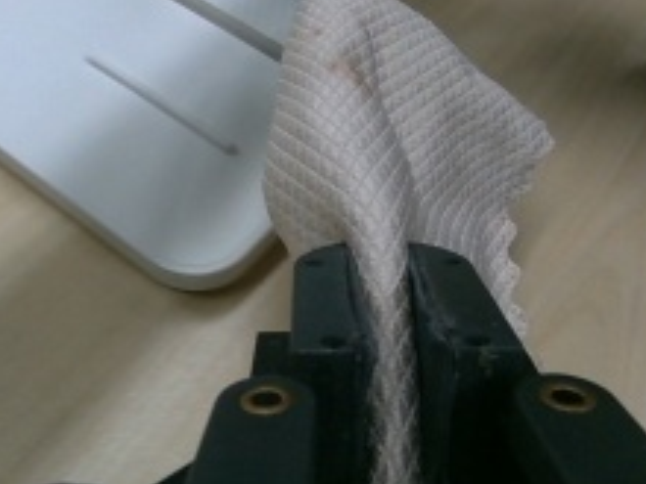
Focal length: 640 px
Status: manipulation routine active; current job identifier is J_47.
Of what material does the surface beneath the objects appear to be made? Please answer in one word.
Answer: Wood
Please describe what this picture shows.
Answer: A black robotic gripper holds a pale, textured cloth above a light wooden surface, beside a white object with rounded corners and raised or grooved lines.
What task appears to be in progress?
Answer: Handling a cloth with a gripper
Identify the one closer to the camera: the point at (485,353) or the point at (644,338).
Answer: The point at (485,353).
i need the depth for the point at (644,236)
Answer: Approximately 20.1 cm.
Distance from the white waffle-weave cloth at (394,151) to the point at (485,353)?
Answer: Approximately 5.4 cm.
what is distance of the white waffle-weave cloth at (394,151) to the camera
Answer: Approximately 12.0 cm.
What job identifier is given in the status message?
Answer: The job identifier given is J_47.
